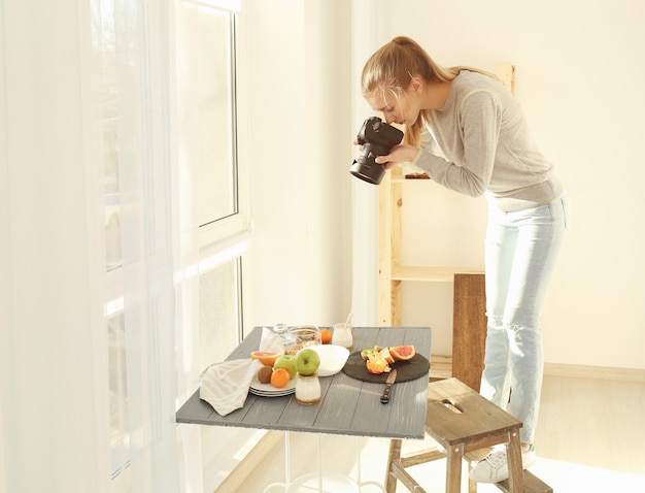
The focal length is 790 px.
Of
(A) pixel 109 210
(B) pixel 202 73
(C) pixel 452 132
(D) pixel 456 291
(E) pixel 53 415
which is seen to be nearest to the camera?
(E) pixel 53 415

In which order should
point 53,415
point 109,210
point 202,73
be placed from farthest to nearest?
point 202,73
point 109,210
point 53,415

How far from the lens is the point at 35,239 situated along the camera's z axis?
1.25 m

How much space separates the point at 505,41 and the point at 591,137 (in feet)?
1.89

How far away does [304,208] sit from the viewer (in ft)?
9.89

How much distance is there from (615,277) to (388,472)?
1729 millimetres

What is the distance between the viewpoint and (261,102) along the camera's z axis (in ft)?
9.81

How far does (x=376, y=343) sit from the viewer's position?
6.89 feet

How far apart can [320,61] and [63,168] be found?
80.8 inches

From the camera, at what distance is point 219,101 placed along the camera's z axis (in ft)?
9.36

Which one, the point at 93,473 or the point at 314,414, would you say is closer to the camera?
the point at 93,473

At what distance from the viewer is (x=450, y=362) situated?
12.2 ft

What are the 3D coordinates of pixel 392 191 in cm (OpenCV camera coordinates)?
(31, -25, 357)

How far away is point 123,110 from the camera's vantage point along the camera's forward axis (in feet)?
5.16

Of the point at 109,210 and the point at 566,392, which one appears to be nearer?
the point at 109,210

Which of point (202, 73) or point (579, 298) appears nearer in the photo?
point (202, 73)

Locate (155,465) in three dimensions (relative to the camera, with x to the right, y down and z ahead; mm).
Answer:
(-364, 476, 1724)

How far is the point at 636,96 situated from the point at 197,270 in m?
2.37

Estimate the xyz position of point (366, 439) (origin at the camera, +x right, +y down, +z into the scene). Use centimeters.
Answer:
(17, 75, 306)

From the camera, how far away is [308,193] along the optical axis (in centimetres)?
302

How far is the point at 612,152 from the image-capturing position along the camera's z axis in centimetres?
352

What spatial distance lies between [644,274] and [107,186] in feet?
8.94

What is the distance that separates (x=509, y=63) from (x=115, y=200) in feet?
7.65
